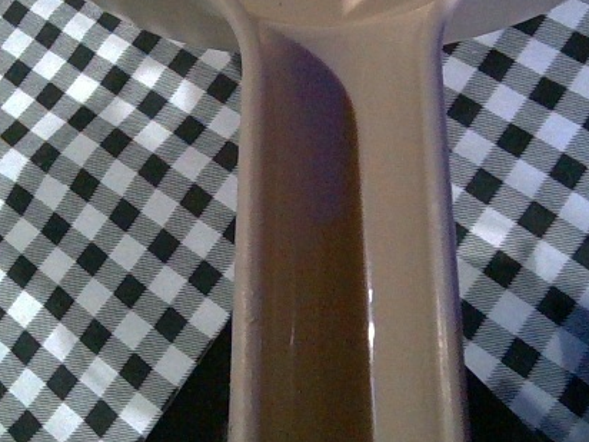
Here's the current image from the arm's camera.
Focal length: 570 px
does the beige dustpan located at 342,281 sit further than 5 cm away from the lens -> yes
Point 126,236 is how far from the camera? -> roughly 21.1 cm
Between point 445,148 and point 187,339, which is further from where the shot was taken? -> point 187,339
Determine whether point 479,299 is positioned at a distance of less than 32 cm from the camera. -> yes
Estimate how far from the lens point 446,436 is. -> roughly 7.1 cm
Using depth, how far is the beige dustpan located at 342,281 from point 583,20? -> roughly 17.0 cm
